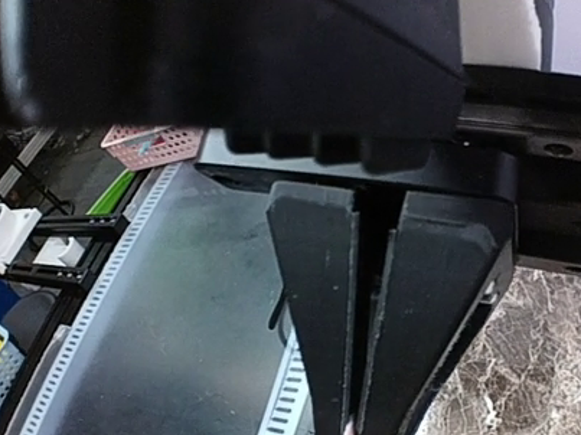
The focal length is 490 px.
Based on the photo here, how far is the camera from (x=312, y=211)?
0.314 feet

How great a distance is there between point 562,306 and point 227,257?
1.323 feet

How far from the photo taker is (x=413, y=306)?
3.43 inches

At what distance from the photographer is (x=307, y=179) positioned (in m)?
0.098

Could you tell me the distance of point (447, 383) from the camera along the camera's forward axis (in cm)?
39.7

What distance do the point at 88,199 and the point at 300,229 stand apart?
2683mm

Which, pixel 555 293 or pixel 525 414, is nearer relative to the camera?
pixel 525 414

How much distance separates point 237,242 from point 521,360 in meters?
0.383

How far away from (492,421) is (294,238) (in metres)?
0.347

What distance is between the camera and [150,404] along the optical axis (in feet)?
1.711

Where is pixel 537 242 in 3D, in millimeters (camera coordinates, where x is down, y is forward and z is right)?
(6, 117, 64)

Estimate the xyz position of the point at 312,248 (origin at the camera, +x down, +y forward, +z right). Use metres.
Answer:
(0.006, 0.097, 0.004)

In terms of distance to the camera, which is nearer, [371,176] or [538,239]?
[371,176]

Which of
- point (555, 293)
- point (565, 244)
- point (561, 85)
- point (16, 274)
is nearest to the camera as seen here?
point (561, 85)

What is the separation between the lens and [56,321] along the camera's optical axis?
0.709 meters

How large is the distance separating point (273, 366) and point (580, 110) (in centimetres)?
45.1

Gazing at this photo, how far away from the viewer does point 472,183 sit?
8.3 cm

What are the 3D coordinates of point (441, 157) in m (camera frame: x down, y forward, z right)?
(-0.011, 0.088, 0.028)

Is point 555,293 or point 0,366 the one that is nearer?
point 555,293

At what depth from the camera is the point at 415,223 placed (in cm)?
8.6

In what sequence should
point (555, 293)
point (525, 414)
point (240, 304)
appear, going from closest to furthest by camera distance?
point (525, 414), point (555, 293), point (240, 304)

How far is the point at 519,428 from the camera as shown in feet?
1.124
